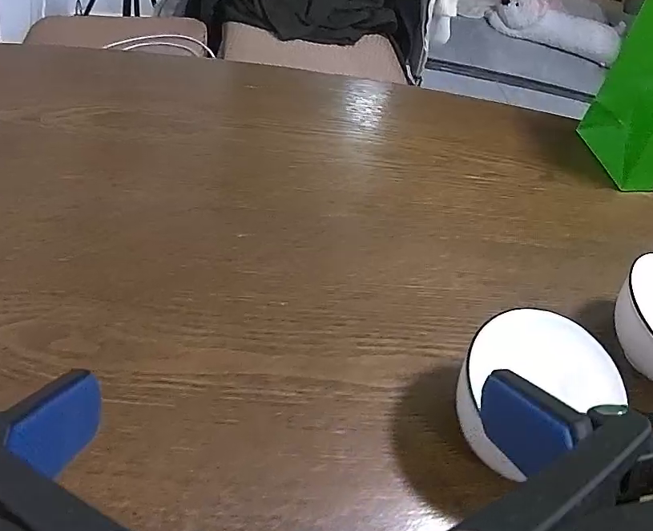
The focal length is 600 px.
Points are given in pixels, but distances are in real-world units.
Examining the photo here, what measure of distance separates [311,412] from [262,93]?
33.3 cm

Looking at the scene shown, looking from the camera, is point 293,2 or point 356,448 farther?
point 293,2

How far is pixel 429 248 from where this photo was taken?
1.566 ft

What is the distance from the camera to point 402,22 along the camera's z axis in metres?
1.282

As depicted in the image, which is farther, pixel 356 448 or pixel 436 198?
pixel 436 198

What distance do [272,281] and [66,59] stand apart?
0.335 meters

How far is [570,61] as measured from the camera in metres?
2.631

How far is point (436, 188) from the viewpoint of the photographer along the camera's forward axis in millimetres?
528

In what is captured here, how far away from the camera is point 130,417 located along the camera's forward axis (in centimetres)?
33.1

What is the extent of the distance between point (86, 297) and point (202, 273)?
0.082 m

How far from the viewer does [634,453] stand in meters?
0.086

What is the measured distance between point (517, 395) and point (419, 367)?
279 mm

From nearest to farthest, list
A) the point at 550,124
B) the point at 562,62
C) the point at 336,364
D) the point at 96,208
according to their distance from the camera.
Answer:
the point at 336,364 → the point at 96,208 → the point at 550,124 → the point at 562,62

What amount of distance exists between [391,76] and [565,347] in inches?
34.90

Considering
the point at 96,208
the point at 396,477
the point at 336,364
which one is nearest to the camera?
the point at 396,477

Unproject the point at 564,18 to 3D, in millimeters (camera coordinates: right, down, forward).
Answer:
(1190, -1192, 2609)

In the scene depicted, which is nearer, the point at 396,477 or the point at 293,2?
the point at 396,477

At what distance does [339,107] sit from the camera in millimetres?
577

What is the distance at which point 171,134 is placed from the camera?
49.9 centimetres

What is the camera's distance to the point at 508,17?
2.548 m

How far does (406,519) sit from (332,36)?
3.404ft

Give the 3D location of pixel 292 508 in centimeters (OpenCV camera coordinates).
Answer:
(-1.8, 13.7, 31.9)

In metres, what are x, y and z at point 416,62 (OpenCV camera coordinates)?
(0.219, -0.484, 1.371)
